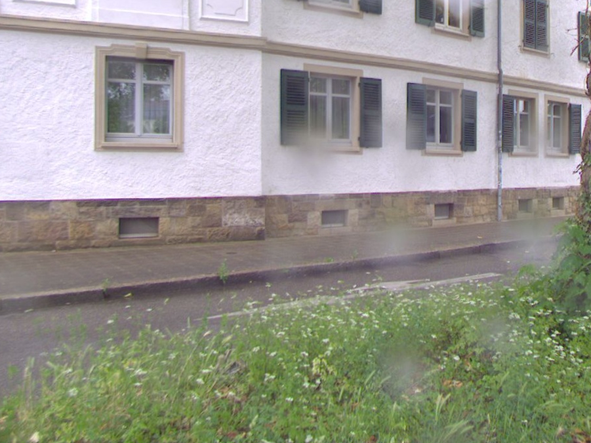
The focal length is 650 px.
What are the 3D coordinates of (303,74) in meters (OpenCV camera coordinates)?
(0.17, -2.95, 13.49)

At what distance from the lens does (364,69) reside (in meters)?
14.3

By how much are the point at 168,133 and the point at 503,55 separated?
9516mm

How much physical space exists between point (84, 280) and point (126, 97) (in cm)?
477

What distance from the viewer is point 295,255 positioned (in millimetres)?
11002

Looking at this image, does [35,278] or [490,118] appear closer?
[35,278]

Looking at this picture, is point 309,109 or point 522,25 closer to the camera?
point 309,109

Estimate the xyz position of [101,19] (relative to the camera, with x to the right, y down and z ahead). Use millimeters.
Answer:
(-3420, -3473, 11883)

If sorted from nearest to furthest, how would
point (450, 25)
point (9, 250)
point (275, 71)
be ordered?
1. point (9, 250)
2. point (275, 71)
3. point (450, 25)

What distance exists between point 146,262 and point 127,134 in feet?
9.85

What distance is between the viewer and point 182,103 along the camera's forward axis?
40.8 ft

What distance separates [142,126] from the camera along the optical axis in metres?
12.5

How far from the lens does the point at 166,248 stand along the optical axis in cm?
1183

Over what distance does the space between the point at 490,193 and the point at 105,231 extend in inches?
385

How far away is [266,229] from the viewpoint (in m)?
13.4

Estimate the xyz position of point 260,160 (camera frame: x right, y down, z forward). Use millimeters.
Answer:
(-672, -1162, 12979)

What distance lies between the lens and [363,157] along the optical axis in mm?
14443

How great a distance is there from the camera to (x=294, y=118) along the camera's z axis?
13.5 metres

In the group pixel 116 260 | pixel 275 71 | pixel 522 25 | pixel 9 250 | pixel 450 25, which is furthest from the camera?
pixel 522 25

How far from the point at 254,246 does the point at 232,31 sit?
158 inches

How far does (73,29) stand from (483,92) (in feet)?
33.0

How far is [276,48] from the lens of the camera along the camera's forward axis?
1319cm

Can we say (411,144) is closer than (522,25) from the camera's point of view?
Yes
